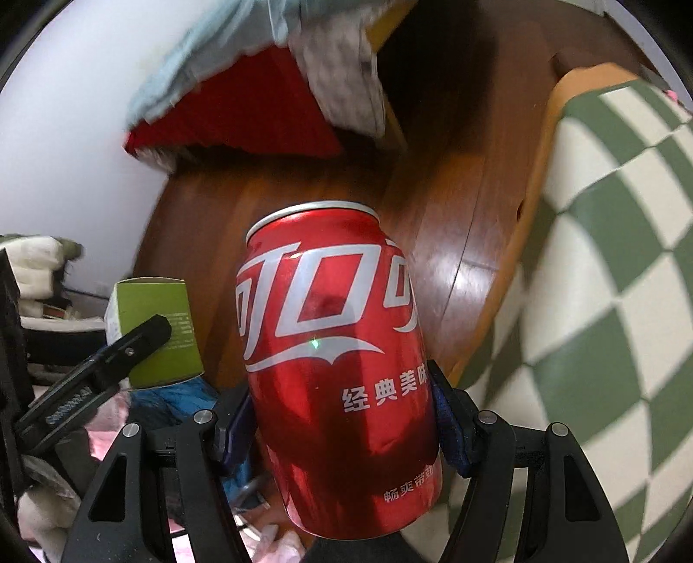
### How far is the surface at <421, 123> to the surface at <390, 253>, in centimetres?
79.9 cm.

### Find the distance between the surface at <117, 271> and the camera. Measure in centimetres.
124.0 cm.

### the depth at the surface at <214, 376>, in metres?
0.842 m.

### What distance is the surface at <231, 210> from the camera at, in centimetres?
97.8 cm.

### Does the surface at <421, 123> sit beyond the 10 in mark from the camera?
Yep.

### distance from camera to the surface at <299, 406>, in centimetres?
7.8 cm.

